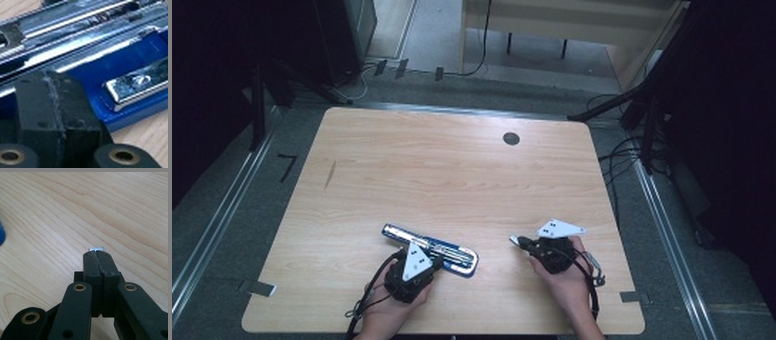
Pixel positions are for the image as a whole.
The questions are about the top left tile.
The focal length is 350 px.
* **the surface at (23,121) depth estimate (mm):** 77
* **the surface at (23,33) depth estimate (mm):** 107
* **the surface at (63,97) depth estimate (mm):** 87
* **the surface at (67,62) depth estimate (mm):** 112
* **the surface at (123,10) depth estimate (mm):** 126
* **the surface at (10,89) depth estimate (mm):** 105
